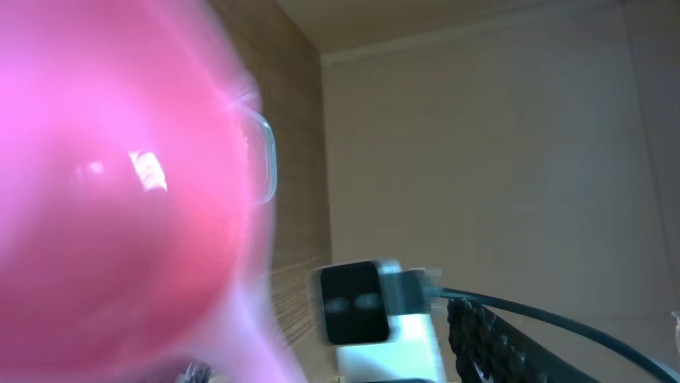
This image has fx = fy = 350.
### What distance separates pixel column 478, row 181 from the camera?
A) 0.72 m
B) 0.45 m
A

### depth of pixel column 405, row 27
A) 0.77 m
B) 1.29 m
A

### Depth of pixel column 313, row 122 from the viewer?
A) 0.81 m
B) 1.26 m
A

